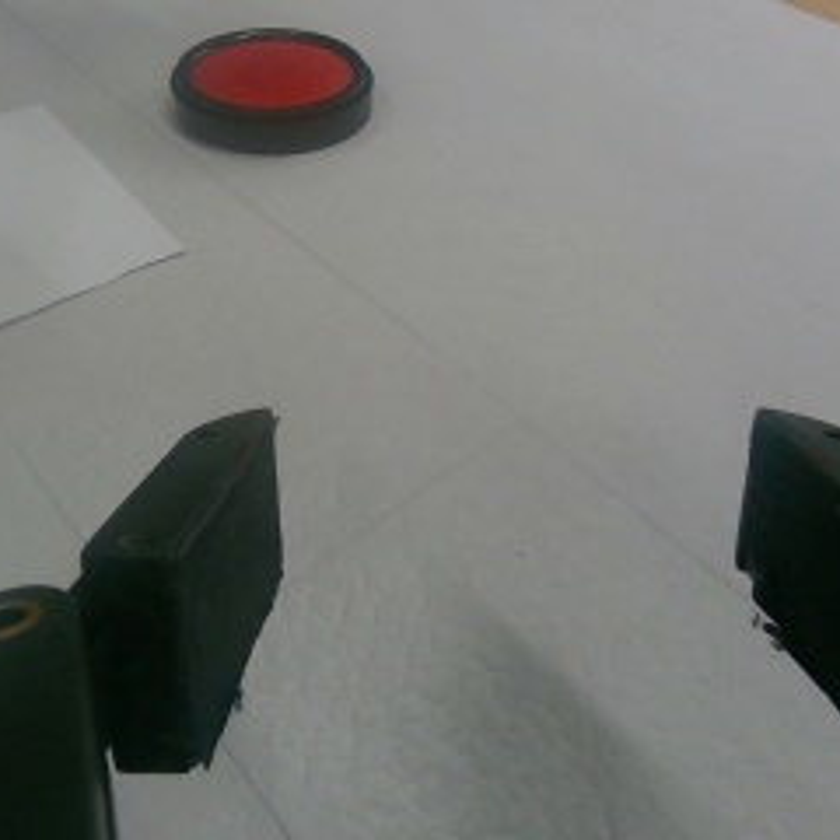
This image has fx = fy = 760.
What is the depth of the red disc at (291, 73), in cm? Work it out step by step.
Actual size ≈ 5.5 cm
Edge pixels: (190, 73), (351, 73)
Size in the image = 351 - 190 = 161 px
Depth = focal length · actual size / size in the image = 760 · 5.5 / 161 = 26.0 cm
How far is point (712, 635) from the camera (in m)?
0.146
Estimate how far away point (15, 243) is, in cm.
21.2
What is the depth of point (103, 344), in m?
0.188
